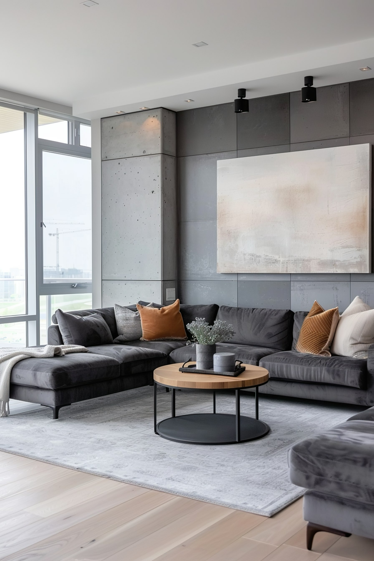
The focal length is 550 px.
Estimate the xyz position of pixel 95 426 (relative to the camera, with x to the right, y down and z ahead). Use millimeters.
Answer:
(-683, 1090, 4121)

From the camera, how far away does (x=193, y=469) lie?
319cm

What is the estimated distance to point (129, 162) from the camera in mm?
6773

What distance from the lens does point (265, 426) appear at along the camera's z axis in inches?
159

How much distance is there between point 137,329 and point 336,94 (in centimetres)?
315

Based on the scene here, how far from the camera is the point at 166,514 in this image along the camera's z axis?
261cm

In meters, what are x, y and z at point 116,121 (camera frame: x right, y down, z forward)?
(-0.88, -1.97, 6.87)

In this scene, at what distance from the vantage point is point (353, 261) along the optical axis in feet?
17.8

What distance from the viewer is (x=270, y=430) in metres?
3.98

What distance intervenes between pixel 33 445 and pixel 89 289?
410cm

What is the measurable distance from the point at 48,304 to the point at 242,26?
411 cm

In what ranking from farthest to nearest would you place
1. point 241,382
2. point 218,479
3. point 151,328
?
1. point 151,328
2. point 241,382
3. point 218,479

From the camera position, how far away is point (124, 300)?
6.84 metres

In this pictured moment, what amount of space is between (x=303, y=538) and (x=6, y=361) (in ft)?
9.63

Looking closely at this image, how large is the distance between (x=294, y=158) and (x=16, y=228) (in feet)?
11.1

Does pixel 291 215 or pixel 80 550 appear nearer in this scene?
pixel 80 550

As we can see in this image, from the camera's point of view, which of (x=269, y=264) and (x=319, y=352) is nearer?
(x=319, y=352)

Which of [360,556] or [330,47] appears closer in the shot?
[360,556]

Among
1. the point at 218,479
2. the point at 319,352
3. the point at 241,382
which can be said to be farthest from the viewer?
the point at 319,352

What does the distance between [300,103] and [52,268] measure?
11.9ft

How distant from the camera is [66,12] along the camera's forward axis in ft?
14.2

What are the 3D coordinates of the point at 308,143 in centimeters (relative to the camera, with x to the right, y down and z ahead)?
(126, -143, 575)

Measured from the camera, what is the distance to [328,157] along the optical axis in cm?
557
